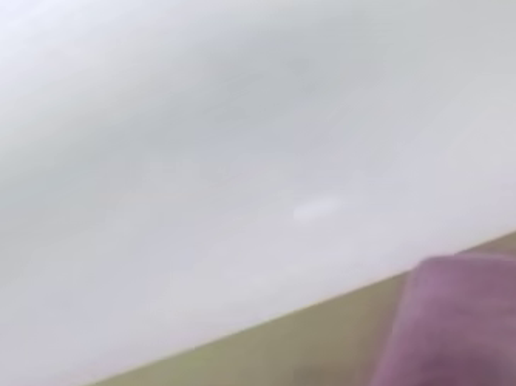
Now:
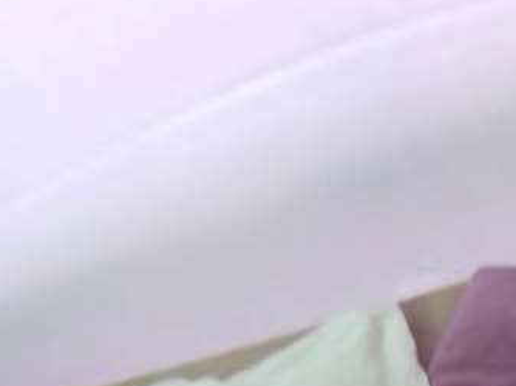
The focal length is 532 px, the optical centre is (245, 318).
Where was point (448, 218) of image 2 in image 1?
[357, 162]
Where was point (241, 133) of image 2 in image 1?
out of view
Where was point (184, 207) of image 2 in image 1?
out of view
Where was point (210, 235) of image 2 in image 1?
out of view
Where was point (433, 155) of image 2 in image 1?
[325, 48]
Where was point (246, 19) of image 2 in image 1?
out of view
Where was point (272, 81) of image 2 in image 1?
out of view
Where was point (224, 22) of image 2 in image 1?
out of view
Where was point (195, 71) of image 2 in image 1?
out of view
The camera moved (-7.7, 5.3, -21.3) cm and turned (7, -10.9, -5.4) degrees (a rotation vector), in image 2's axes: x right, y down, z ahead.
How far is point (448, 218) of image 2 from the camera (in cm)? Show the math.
Match in image 1: (357, 162)
Lens distortion: too large to triangulate
Depth by eye: about 48.6 cm
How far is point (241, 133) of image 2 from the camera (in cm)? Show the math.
Match in image 1: out of view, so can't triangulate
Depth by eye: about 42.6 cm
